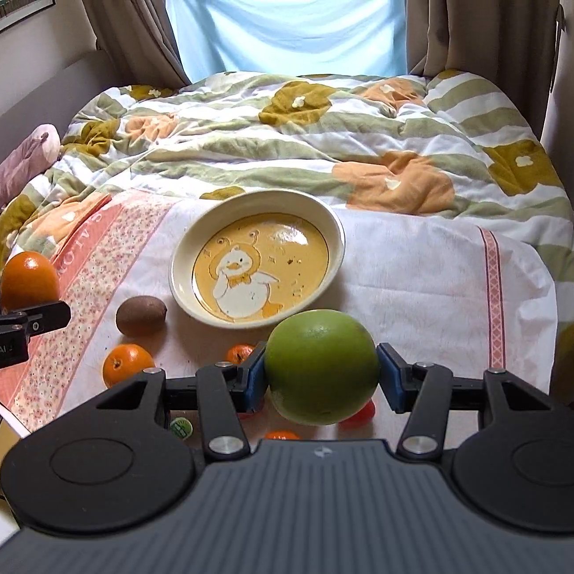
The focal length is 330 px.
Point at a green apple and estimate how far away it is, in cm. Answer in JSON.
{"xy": [322, 373], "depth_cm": 11.0}
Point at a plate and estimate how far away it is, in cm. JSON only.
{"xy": [337, 230], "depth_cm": 35.2}
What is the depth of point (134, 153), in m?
0.987
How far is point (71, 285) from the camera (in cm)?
39.2
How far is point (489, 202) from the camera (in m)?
0.645
